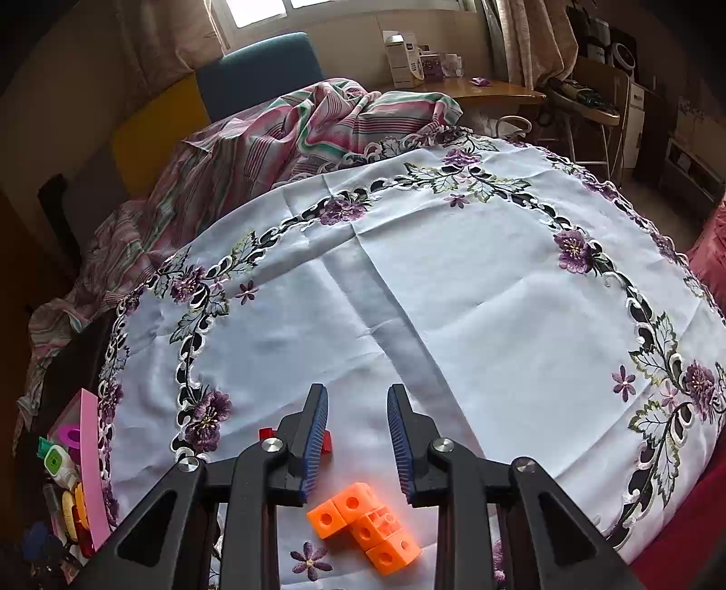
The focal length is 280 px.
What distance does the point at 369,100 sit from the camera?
17.03 inches

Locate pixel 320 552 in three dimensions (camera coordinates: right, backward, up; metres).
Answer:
(-0.024, -0.132, -0.153)

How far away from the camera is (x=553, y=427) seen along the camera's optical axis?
143mm

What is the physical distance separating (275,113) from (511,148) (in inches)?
17.64

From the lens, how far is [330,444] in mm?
177

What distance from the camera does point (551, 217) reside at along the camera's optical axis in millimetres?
252

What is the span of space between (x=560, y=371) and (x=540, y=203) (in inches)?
8.78

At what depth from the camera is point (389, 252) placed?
0.272 metres

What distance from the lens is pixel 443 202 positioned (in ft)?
0.990

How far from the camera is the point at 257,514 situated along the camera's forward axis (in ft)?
0.166

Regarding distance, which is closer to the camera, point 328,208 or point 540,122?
point 328,208

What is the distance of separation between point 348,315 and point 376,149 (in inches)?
12.37

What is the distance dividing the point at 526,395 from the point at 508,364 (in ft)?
0.088

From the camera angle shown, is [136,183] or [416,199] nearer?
[416,199]

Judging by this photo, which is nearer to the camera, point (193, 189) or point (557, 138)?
point (193, 189)

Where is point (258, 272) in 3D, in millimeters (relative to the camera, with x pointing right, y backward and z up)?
(-110, -296, 50)

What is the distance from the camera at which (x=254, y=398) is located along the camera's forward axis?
0.216 m

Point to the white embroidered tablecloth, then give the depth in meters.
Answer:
(453, 294), 0.227 meters
